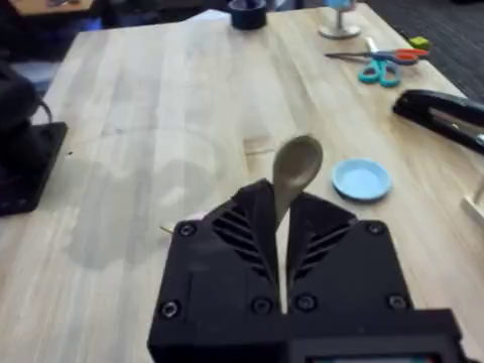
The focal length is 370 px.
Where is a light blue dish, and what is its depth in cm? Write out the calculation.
Pixel: (361, 180)
Edge pixels: (331, 180), (390, 180)
Span in the image = 390 − 331 = 59 px
Actual span ≈ 7.9 cm
Distance = focal length × actual span ÷ span in the image = 370 × 7.9 ÷ 59 = 49.5 cm
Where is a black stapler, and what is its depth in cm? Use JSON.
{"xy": [454, 122], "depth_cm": 56.0}
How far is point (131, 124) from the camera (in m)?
0.632
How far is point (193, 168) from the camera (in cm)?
54.1
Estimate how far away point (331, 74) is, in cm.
73.5
